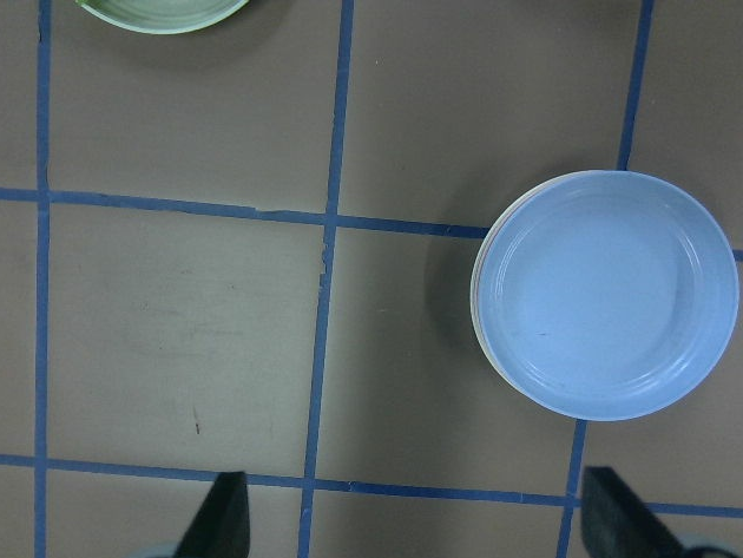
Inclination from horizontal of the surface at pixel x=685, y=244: 26 deg
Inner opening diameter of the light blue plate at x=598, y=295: 20 cm
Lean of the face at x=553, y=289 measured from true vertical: 87 deg
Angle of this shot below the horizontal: 82 deg
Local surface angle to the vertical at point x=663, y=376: 62 deg
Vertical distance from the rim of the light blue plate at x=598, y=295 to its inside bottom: 2 cm
